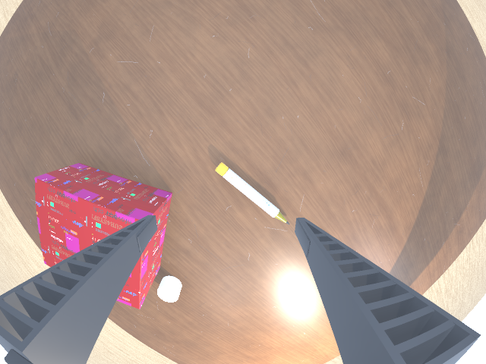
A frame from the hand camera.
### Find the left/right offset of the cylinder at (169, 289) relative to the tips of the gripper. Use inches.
3.9 in to the left.

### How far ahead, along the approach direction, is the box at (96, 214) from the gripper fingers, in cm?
4.3 cm ahead.

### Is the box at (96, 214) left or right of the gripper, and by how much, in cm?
Roughly 13.9 cm to the left.

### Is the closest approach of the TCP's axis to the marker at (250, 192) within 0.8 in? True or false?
false

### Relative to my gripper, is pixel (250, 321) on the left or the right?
That's right.

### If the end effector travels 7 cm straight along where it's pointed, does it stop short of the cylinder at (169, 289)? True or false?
true

